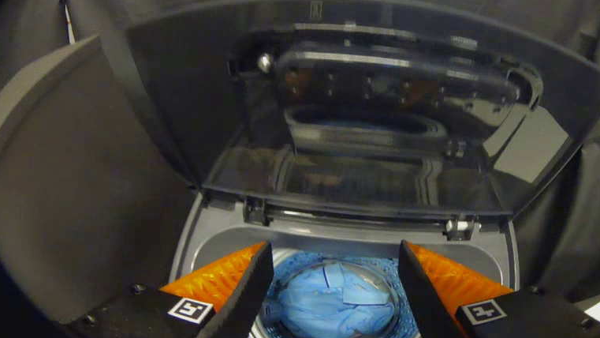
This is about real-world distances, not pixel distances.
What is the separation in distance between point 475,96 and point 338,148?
101 millimetres

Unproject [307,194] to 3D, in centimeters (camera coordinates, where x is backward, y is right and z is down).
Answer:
(-24.8, 0.6, 2.8)

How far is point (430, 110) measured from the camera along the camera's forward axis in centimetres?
13.3

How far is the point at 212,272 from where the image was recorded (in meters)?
0.116

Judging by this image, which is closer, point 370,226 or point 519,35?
point 519,35

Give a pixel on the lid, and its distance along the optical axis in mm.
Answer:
[368, 114], 147 mm

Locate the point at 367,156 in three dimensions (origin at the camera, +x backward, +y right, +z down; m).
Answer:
(-0.183, 0.049, -0.010)

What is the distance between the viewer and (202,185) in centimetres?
28.8

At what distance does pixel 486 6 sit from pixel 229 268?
711mm

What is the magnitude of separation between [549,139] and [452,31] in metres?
0.134

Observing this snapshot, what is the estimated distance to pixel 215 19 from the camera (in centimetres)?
11.8

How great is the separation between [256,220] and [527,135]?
271 mm

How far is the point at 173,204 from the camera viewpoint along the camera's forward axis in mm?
310

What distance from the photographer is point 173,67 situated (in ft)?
0.496

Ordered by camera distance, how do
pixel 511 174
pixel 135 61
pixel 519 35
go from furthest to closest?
pixel 511 174 → pixel 135 61 → pixel 519 35

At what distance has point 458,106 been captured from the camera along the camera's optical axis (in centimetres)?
12.5

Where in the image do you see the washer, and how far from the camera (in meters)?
[344, 223], 0.261 meters

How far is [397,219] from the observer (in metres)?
0.249

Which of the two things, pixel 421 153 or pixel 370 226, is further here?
pixel 370 226
